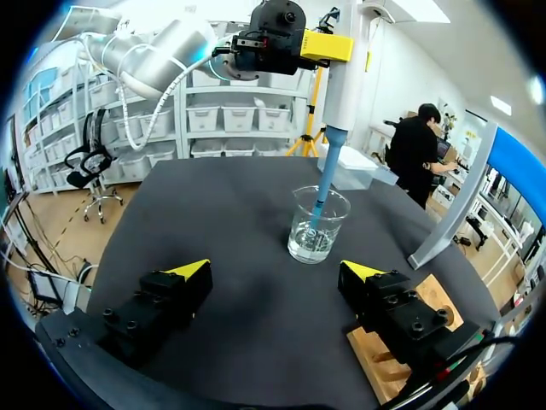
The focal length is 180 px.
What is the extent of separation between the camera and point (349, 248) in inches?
9.79

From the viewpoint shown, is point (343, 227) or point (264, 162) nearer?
point (343, 227)

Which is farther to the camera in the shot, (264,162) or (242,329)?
(264,162)

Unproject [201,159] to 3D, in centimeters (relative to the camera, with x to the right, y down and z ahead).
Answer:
(-20.3, -10.9, 45.0)

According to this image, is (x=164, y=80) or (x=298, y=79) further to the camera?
(x=298, y=79)

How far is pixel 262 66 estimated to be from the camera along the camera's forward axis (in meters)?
0.167

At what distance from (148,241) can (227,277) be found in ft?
0.441

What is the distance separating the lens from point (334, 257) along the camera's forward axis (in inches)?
9.13

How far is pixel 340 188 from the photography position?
15.32 inches

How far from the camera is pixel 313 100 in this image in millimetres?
1400

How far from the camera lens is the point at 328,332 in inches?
5.67

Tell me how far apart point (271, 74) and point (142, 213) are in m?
1.531

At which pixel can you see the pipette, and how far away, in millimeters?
(346,81), 114 millimeters

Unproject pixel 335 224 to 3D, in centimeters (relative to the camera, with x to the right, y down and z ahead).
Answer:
(6.1, 2.6, 17.9)

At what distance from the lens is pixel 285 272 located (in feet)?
0.677

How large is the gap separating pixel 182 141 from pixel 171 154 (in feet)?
0.611

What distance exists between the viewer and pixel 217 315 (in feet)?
0.491

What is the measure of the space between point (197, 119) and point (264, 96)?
2.544 ft
